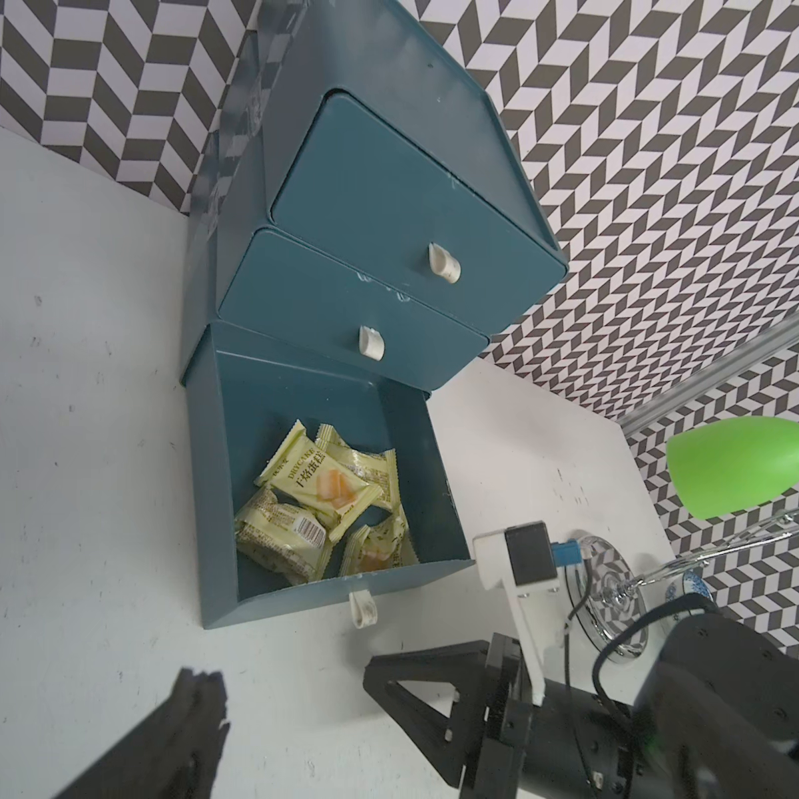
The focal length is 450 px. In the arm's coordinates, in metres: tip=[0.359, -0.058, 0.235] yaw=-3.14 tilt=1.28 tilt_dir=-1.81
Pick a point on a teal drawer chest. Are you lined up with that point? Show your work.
Teal drawer chest: pixel (382, 208)
Where the gripper would land if lowered straight down: (135, 774)
Gap right in the image ≈ -0.008 m (measured in the arm's xy plane; from this camera angle, the point appears right of the landing spot)
Gap up in the image ≈ 0.220 m
Image right, in the arm's axes = (cos(yaw), sin(yaw)) = (cos(-3.14), sin(-3.14)) = (-1.000, -0.002)
Image up, in the arm's axes = (-sin(yaw), cos(yaw)) = (0.002, -1.000)
Move = gap right × image right + gap up × image up = -0.008 × (-1.000, -0.002) + 0.220 × (0.002, -1.000) = (0.008, -0.220) m
Target = tip + move = (0.359, -0.058) + (0.008, -0.220) = (0.367, -0.278) m
Length of the move = √(0.008² + (-0.220)²) = 0.220 m
Lined up (within 0.02 m)? 0.220 ≥ 0.02, so no
